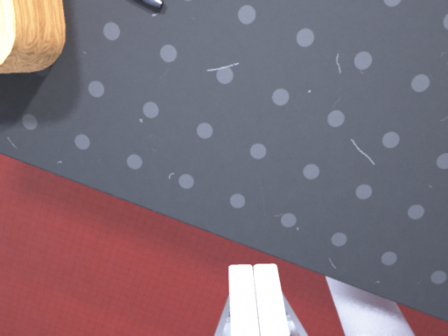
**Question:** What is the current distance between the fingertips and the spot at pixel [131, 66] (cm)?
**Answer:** 22.2 centimeters.

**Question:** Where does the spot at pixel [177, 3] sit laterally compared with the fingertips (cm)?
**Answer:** 4.5 centimeters left.

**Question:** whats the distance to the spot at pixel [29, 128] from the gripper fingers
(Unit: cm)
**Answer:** 27.0 centimeters.

